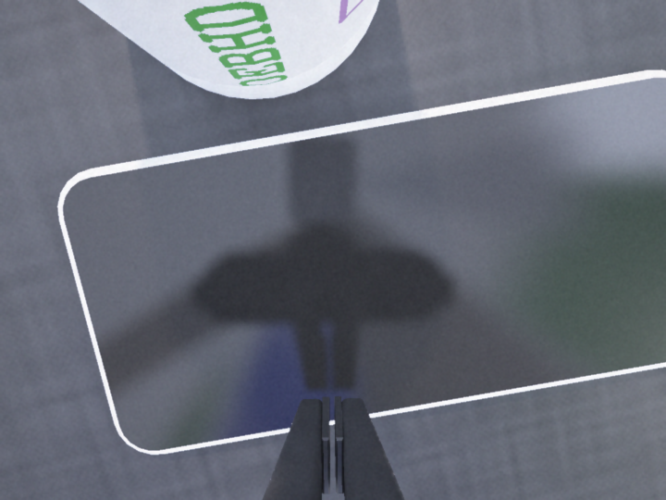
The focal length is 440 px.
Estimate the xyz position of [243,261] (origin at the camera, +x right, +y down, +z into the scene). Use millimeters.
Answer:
(-22, 3, 107)

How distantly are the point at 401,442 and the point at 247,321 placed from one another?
5.6 cm

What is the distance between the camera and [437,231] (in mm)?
107

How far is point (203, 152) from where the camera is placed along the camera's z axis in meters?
0.10

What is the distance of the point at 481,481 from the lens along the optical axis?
126 millimetres

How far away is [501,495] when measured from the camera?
0.418 ft

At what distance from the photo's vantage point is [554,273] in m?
0.11

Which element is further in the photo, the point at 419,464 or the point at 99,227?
the point at 419,464

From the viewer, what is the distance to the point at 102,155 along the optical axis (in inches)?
4.35

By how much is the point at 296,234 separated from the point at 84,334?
64mm

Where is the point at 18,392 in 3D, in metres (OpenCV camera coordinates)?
(-0.085, 0.038, 0.119)

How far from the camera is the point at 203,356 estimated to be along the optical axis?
110 millimetres

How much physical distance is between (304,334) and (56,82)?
0.09m

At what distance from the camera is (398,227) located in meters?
0.11

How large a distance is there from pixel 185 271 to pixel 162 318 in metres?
0.01
